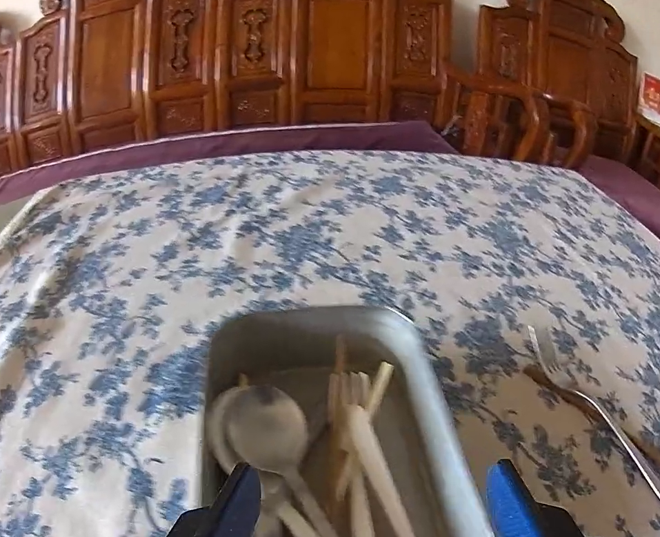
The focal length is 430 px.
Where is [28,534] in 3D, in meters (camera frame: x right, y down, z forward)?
(-0.192, 0.143, 0.171)

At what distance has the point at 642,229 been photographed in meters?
0.56

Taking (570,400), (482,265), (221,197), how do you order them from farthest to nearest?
1. (221,197)
2. (482,265)
3. (570,400)

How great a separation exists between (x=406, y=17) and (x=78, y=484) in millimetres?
1386

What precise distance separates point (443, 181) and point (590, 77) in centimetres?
119.0

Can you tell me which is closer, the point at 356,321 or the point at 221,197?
the point at 356,321

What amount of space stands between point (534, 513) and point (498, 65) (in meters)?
1.48

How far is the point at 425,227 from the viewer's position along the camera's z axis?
0.47 meters

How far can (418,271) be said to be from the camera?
391 mm

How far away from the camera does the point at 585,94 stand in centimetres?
127.8

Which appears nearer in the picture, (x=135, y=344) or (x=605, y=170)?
(x=135, y=344)

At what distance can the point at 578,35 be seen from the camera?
3.915 ft

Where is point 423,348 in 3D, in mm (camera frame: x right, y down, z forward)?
(52, 45, 232)

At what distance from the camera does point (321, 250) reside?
0.42 metres

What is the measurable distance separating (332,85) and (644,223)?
955 mm

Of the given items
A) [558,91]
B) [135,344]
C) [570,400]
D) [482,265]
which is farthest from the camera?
[558,91]

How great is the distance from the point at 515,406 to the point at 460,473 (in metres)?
0.11

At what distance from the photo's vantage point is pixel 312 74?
47.34 inches

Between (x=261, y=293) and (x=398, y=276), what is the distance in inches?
4.91

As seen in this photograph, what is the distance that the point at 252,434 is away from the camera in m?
0.21

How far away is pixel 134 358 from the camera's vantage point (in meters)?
0.29

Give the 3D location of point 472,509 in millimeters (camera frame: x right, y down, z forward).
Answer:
(62, 103, 156)

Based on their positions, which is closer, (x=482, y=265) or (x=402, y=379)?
(x=402, y=379)
